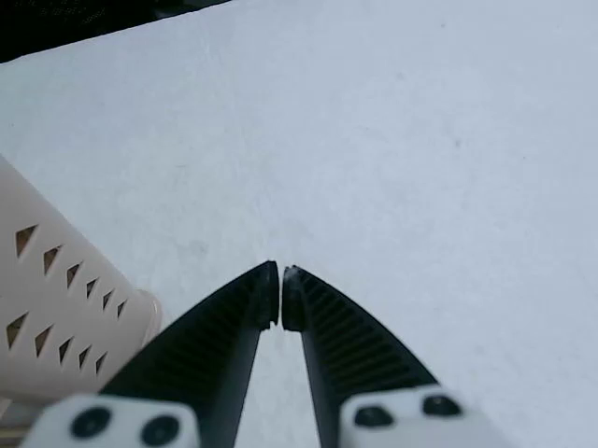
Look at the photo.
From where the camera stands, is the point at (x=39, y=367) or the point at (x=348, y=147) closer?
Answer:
the point at (x=39, y=367)
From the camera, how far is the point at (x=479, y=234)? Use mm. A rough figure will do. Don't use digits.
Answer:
two hundred seventy-two millimetres
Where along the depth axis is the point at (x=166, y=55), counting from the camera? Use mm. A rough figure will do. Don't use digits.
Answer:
three hundred sixty-nine millimetres
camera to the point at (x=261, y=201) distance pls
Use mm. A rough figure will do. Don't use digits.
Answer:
two hundred ninety-five millimetres
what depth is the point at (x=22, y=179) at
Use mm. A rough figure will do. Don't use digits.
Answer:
one hundred forty-one millimetres
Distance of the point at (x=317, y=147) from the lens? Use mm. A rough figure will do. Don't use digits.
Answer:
three hundred thirteen millimetres
